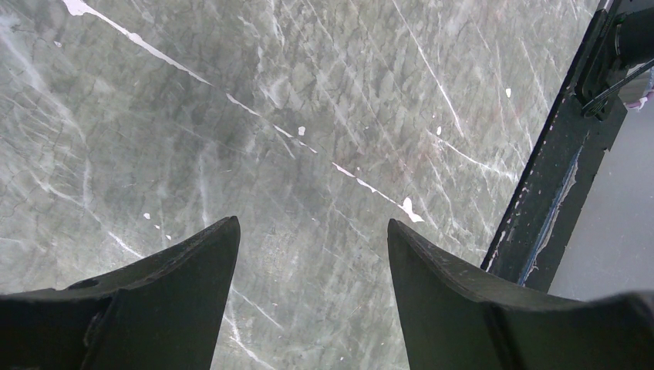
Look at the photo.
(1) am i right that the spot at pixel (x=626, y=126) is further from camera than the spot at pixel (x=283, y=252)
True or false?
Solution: true
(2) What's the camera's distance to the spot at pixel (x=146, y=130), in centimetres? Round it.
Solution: approximately 22 cm
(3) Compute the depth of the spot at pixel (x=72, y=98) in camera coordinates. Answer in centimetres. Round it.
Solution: approximately 20 cm
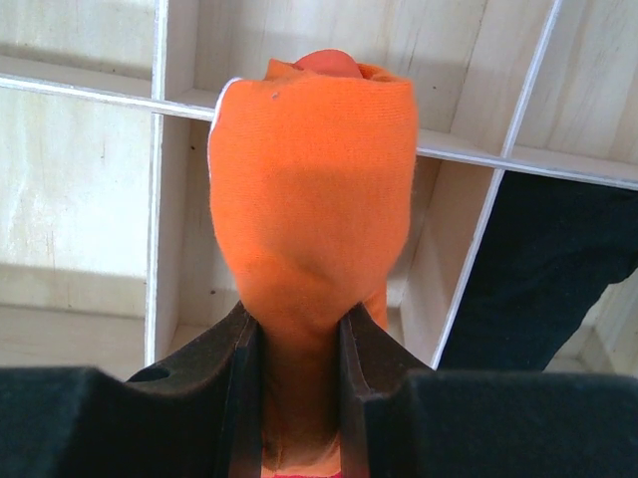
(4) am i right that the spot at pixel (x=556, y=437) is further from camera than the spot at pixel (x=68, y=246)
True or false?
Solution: false
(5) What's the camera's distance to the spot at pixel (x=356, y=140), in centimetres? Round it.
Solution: approximately 9 cm
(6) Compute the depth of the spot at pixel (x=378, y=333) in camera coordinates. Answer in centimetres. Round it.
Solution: approximately 10 cm
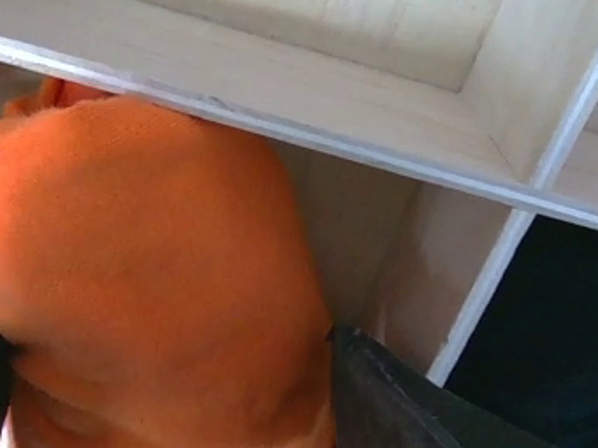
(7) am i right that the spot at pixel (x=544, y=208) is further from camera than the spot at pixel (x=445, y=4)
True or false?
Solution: false
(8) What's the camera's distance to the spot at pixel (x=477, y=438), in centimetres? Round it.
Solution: approximately 9 cm
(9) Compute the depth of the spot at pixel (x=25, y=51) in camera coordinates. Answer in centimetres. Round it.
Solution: approximately 11 cm
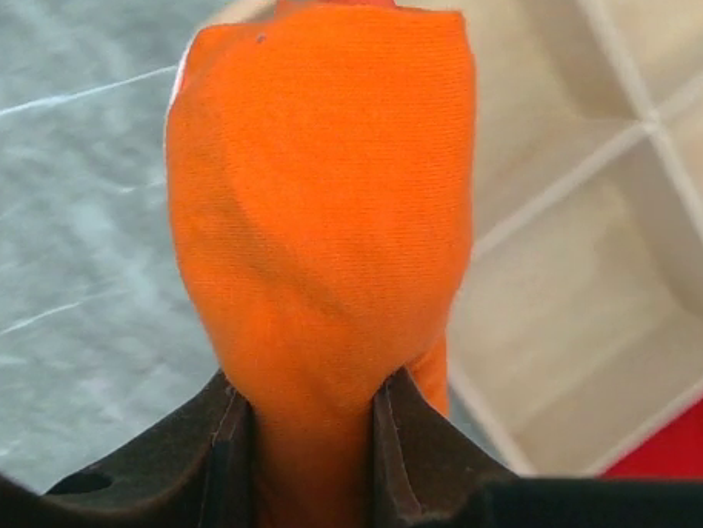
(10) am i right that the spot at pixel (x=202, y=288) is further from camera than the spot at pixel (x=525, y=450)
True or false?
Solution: false
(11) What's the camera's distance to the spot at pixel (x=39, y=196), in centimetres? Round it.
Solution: approximately 25 cm
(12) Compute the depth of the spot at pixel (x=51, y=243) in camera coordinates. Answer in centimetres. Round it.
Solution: approximately 25 cm
